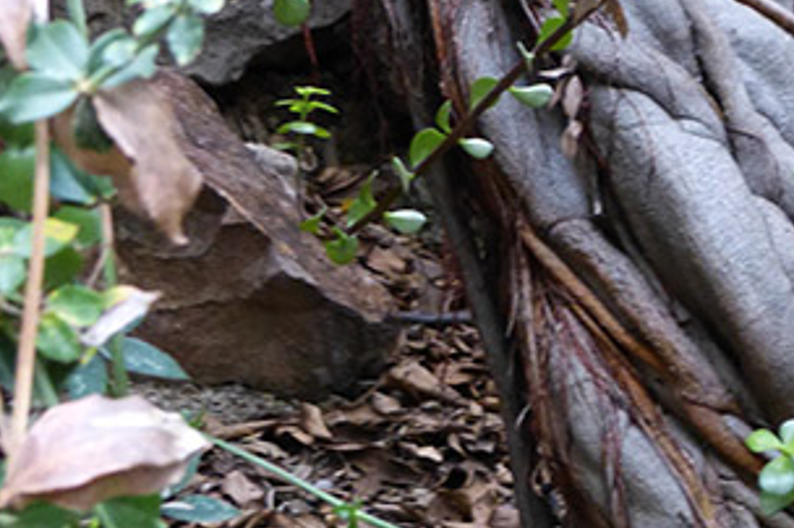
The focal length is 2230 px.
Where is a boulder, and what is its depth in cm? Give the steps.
Location: (252, 275)
Edge pixels: (160, 77), (333, 390)
Size in pixels = sqrt((333 - 160)^2 + (390 - 77)^2) = 358 px
Actual size ≈ 30.2 cm
Distance from the camera = focal length * actual size / size in pixels = 2230 * 30.2 / 358 = 188.1 cm
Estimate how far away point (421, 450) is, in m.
1.867
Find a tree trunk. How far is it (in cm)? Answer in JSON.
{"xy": [669, 275], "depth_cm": 143.9}
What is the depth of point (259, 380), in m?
1.898
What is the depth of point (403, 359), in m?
1.992
